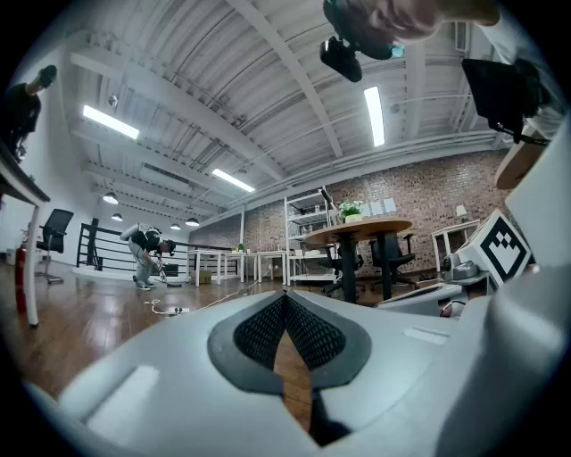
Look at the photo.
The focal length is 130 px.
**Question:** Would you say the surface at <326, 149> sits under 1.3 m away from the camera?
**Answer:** No.

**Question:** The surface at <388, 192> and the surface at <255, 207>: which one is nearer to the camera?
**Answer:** surface at <388, 192>

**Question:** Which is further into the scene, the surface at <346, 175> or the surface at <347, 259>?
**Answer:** surface at <346, 175>

